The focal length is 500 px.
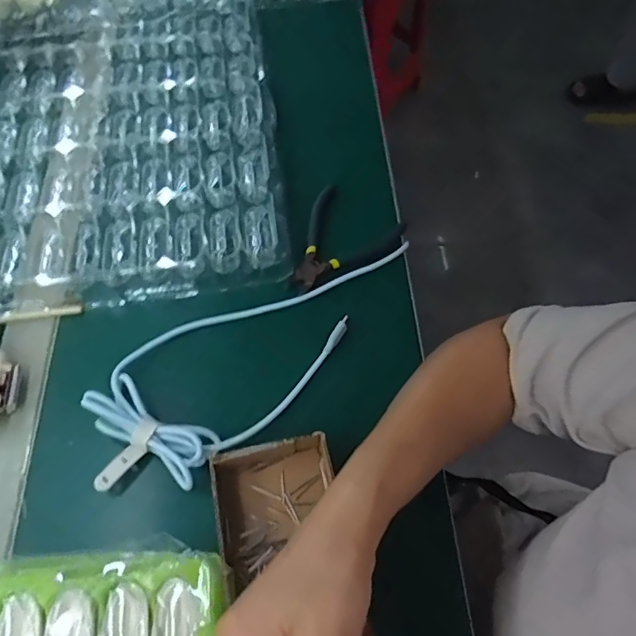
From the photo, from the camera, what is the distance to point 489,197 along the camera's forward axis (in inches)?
62.72

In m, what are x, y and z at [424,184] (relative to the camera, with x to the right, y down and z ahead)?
(0.354, -0.441, 1.640)

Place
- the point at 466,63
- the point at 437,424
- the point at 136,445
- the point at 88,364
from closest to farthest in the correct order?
the point at 437,424, the point at 136,445, the point at 88,364, the point at 466,63

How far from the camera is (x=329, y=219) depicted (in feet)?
1.538

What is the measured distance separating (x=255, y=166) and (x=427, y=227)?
1.308 metres

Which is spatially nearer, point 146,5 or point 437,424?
point 437,424

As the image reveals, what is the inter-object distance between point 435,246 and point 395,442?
1.532 m

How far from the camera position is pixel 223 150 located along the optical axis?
49.7cm

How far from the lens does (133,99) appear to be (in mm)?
525

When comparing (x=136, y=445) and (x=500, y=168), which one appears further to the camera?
(x=500, y=168)

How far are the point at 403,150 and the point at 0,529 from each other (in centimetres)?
152.7

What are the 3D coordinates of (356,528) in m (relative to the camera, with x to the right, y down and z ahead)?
(0.019, 0.107, 0.251)

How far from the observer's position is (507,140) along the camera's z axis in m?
1.594

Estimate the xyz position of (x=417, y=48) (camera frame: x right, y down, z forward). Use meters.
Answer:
(0.285, -0.769, 1.415)

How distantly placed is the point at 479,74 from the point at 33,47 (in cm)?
125.3

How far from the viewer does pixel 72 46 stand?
1.806 ft

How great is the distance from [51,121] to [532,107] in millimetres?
1594

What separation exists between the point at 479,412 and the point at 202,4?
0.536 metres

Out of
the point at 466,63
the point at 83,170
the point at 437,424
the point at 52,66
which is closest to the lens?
the point at 437,424

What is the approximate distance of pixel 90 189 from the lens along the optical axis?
47.0 cm

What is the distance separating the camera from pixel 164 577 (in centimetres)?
29.5

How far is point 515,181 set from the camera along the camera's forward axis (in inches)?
62.00

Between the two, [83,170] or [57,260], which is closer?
[57,260]
